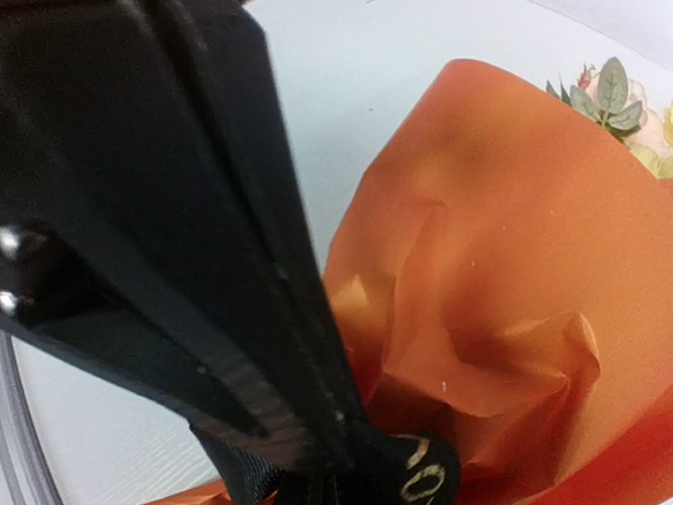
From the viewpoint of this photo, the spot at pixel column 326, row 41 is 39.1 centimeters away.
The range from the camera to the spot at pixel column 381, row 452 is 7.0 centimeters.
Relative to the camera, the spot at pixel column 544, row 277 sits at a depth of 8.8 centimeters.
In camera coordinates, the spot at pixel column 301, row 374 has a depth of 5.4 centimeters.
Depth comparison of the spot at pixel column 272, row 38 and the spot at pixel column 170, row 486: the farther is the spot at pixel column 272, row 38.
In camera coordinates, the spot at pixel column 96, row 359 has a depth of 5.9 centimeters.
